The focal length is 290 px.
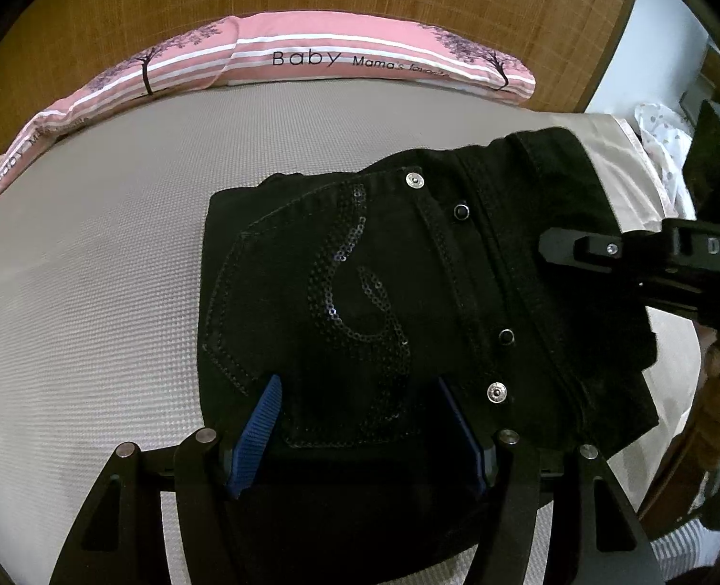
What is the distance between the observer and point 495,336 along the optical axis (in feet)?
0.398

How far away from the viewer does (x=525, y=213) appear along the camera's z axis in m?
0.135

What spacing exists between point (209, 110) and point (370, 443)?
0.384m

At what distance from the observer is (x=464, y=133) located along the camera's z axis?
1.031 feet

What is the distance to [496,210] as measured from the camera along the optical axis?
0.451ft

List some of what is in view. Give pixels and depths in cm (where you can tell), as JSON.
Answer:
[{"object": "pink striped pillow", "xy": [307, 62], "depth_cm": 31.5}, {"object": "wooden headboard", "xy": [307, 5]}, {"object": "grey mattress", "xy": [92, 273]}]

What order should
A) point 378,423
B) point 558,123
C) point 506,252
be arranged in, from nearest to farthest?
1. point 378,423
2. point 506,252
3. point 558,123

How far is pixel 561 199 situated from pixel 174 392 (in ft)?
0.784

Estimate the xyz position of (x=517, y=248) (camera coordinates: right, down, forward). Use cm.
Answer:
(7.9, -2.2, 13.1)

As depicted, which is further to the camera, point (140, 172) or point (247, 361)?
point (140, 172)

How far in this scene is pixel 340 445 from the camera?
4.23 inches

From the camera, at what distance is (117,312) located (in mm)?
143

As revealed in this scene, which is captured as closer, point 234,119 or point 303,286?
point 303,286

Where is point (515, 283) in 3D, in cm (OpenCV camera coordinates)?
(7.5, -0.5, 12.7)

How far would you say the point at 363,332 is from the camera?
4.84 inches

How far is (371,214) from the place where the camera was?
14.1cm

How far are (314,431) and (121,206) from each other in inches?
9.65
